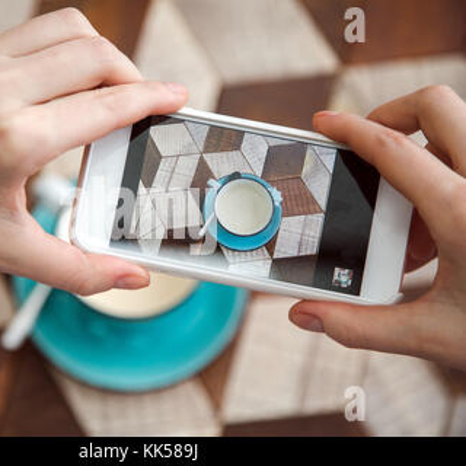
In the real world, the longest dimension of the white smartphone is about 14.4 cm.
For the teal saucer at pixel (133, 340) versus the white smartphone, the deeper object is the teal saucer.
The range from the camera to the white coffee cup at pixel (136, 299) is 44.8 cm.
